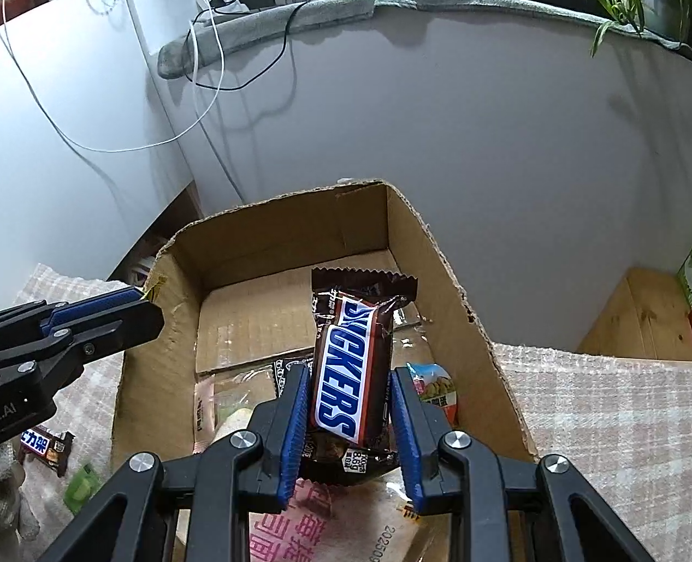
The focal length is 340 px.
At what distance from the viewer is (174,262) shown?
0.22 metres

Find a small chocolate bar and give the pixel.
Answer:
(46,446)

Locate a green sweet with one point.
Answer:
(81, 483)

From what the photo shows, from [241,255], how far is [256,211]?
37 millimetres

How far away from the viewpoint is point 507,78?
36.6cm

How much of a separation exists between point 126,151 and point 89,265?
222 mm

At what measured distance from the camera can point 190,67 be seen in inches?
18.39

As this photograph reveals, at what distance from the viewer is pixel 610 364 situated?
0.16 metres

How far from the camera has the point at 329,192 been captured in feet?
0.72

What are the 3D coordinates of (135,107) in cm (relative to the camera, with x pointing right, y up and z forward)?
(-39.9, 33.3, 48.5)

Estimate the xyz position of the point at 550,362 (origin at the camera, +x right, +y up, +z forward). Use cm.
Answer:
(12.7, -4.9, 17.7)

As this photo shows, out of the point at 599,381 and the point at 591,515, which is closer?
the point at 591,515

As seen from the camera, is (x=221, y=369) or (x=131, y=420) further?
(x=221, y=369)

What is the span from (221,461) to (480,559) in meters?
0.06

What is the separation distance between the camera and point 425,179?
0.53m

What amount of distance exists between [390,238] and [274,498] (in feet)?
0.67

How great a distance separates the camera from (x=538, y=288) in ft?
2.03

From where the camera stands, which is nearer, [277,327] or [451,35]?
[277,327]

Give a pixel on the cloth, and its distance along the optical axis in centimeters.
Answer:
(616,410), 14.4 centimeters

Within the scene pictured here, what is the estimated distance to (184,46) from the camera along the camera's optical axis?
0.43 meters

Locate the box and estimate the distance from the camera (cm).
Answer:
(463,301), 14.5 cm
